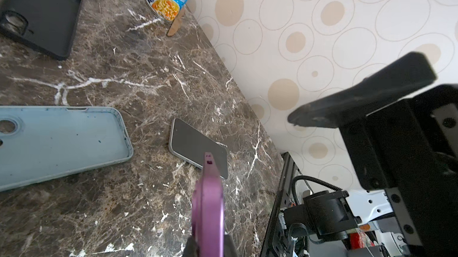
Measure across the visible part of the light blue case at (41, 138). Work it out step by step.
Physical size ≈ 7.7 cm
Opposite edges: (36, 106), (49, 179)
Size in the image = sqrt((49 - 36)^2 + (179 - 106)^2) = 74 px
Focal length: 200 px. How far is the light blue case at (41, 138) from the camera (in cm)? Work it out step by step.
Depth = focal length * physical size / size in the image = 200 * 7.7 / 74 = 20.8 cm
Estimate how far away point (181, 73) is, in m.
0.458
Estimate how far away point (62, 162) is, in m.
0.212
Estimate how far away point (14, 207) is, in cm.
17.4
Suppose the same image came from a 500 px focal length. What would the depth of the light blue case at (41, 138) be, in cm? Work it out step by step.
Depth = focal length * physical size / size in the image = 500 * 7.7 / 74 = 52.0 cm
